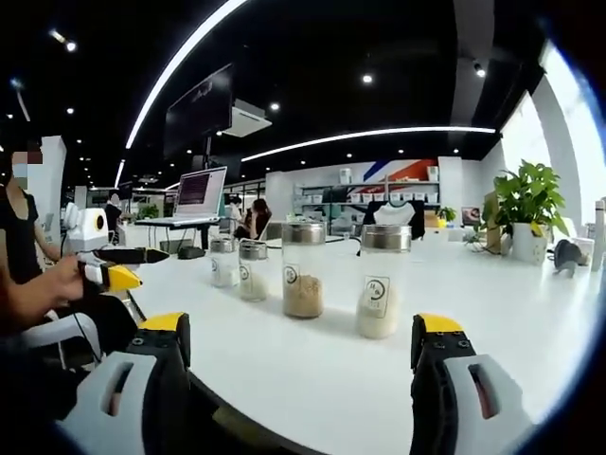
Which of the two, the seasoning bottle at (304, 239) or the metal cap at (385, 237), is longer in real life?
seasoning bottle
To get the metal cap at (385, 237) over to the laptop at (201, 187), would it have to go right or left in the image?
left
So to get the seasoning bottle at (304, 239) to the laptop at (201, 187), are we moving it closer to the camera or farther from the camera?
farther
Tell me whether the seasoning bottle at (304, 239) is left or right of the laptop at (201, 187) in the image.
right
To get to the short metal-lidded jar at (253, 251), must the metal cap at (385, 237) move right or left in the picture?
left
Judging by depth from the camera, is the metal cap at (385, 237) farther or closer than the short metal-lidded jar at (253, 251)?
closer
